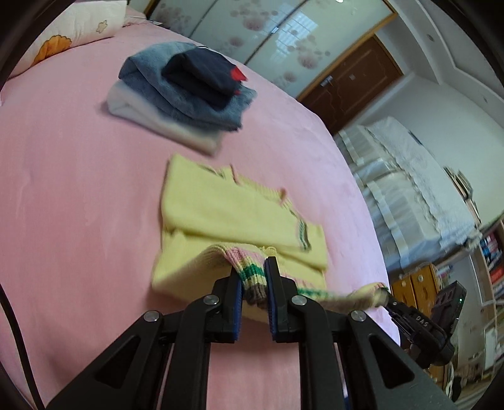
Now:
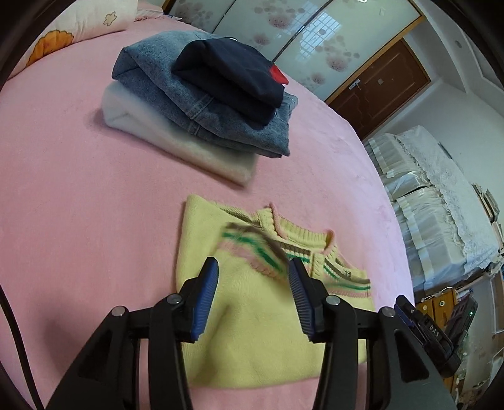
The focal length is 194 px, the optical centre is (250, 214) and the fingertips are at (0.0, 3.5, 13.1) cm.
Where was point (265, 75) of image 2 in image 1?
[225, 74]
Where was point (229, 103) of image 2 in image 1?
[199, 95]
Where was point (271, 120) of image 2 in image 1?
[229, 106]
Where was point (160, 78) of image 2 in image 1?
[153, 79]
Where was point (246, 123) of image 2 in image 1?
[211, 108]
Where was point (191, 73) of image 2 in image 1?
[174, 75]
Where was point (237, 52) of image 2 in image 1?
[207, 59]
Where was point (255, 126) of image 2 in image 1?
[217, 109]
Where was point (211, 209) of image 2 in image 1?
[188, 164]
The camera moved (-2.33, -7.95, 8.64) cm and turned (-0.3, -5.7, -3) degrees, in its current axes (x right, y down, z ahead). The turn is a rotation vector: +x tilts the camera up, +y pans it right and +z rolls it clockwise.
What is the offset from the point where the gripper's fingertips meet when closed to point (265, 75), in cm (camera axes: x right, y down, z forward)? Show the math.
Same point in image 1: (225, 74)
Lens distortion: too large to triangulate
Estimated depth ≈ 19.5 cm
Right of the camera ≈ 1.8 cm
Down from the camera ≈ -17.2 cm
Offset = (right, down, depth) - fingertips = (1.8, -17.2, 19.5) - (0.0, 3.5, 13.1) = (1.8, -20.7, 6.4) cm
Between the fingers? no
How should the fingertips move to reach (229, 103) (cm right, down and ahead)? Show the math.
Same point in image 1: (199, 95)
Lens distortion: too large to triangulate
Estimated depth ≈ 20.2 cm
Right of the camera ≈ -2.6 cm
Down from the camera ≈ -13.0 cm
Offset = (right, down, depth) - fingertips = (-2.6, -13.0, 20.2) - (0.0, 3.5, 13.1) = (-2.6, -16.5, 7.1) cm
Between the fingers? no
